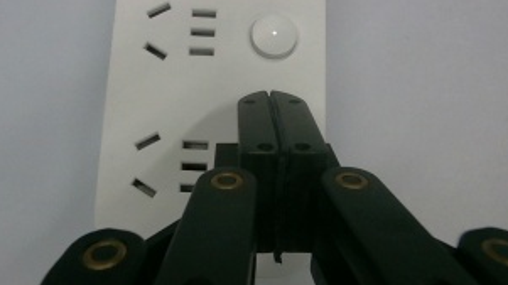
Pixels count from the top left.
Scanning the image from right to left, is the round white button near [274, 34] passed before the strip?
yes

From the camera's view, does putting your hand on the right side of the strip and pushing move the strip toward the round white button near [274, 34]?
no

